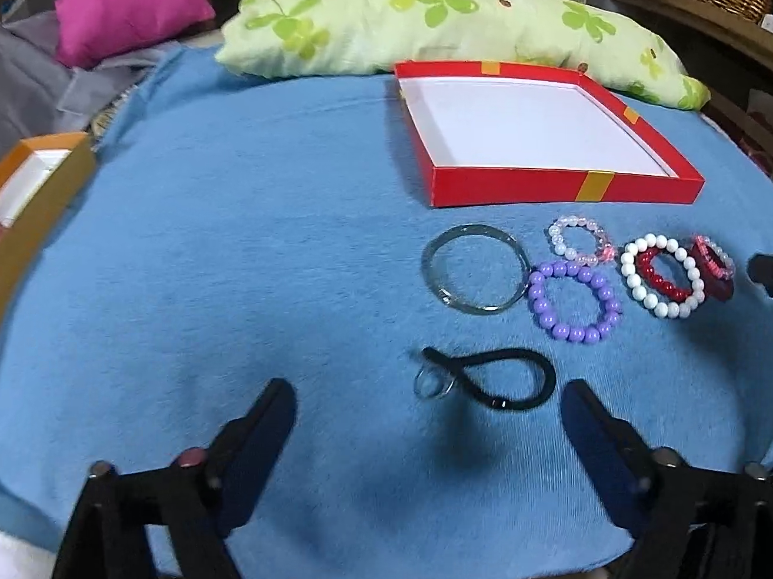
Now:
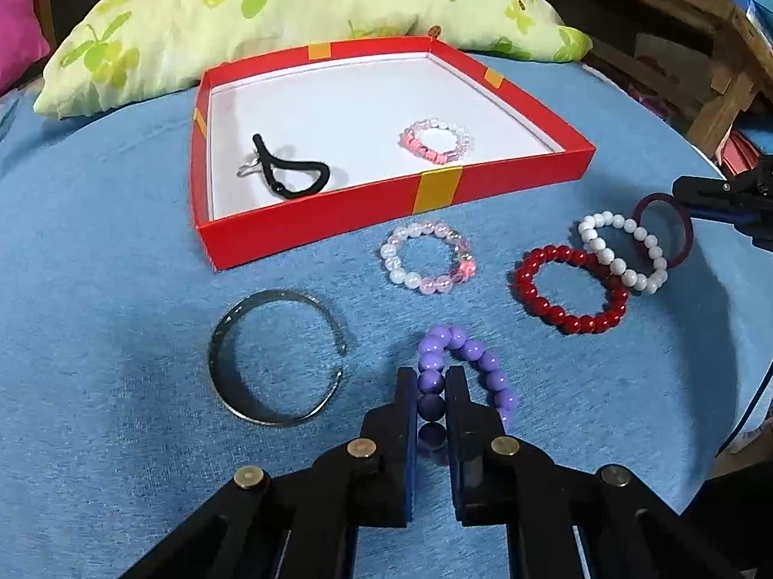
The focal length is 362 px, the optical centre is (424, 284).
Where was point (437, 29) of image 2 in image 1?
[585, 65]
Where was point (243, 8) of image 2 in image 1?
[427, 18]
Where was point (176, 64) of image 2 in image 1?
[365, 52]
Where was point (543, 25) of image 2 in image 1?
[670, 74]
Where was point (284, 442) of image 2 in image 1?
[478, 324]
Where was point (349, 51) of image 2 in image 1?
[514, 72]
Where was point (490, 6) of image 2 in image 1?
[628, 51]
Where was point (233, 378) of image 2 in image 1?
[444, 277]
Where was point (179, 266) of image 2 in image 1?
[396, 199]
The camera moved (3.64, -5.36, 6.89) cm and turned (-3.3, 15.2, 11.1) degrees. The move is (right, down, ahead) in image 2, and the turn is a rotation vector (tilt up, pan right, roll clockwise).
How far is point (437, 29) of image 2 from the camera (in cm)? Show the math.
Match in image 1: (585, 65)
Lens distortion: too large to triangulate
Depth by eye ≈ 36.9 cm
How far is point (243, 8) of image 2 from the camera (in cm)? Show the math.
Match in image 1: (427, 18)
Lens distortion: too large to triangulate
Depth by eye ≈ 27.3 cm
